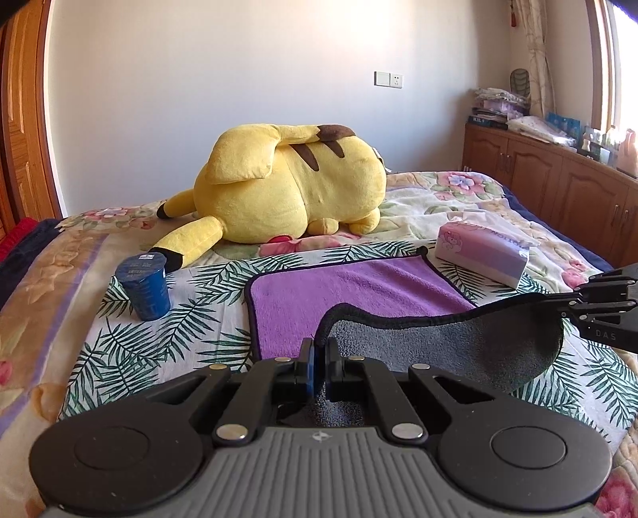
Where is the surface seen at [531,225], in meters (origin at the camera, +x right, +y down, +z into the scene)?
(0.592, -0.144, 0.681)

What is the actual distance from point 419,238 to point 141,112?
1438 millimetres

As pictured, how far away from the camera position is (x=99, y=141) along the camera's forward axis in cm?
110.9

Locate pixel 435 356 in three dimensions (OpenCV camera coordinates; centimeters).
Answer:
(8.9, 6.3, 21.6)

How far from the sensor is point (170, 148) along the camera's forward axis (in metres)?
1.27

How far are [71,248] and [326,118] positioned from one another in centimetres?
134.2

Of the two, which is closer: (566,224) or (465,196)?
(465,196)

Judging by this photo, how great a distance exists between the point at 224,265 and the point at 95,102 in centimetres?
145.6

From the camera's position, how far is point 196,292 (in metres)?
0.37

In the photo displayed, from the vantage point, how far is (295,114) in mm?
1359

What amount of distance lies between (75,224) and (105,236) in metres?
0.16

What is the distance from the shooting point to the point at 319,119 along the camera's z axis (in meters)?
1.40

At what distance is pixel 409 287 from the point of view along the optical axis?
1.261ft

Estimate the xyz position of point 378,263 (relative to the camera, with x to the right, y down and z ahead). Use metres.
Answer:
(0.082, -0.020, 0.434)

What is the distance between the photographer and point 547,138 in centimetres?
103.8

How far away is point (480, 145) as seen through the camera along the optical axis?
1.51 meters

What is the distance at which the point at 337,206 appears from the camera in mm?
561

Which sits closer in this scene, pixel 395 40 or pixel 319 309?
pixel 319 309

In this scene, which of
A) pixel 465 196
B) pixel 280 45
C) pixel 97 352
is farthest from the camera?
pixel 280 45

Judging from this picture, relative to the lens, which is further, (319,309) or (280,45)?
(280,45)

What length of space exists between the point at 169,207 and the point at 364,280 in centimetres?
49.0

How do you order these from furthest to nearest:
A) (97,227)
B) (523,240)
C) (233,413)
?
(97,227) > (523,240) > (233,413)

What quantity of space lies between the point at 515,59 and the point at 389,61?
1004mm
